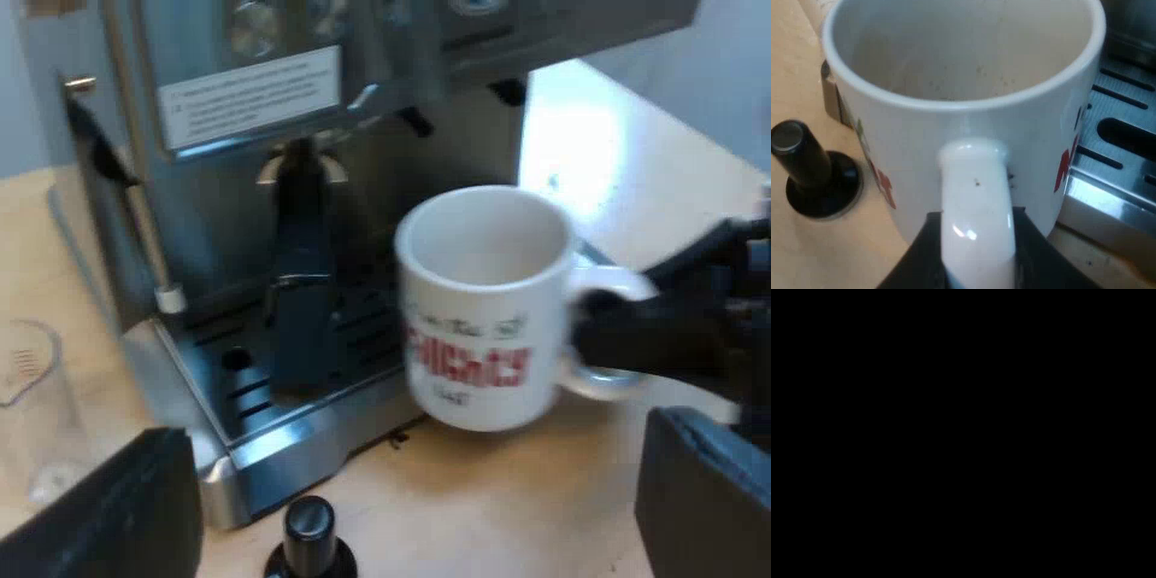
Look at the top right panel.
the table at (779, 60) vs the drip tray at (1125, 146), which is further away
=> The table.
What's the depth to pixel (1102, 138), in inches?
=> 9.6 inches.
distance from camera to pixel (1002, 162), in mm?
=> 99 millimeters.
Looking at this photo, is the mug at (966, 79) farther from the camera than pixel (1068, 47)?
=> Yep.
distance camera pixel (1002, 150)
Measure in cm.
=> 10.3 centimeters.
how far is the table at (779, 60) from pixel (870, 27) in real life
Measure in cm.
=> 26.2 centimeters.
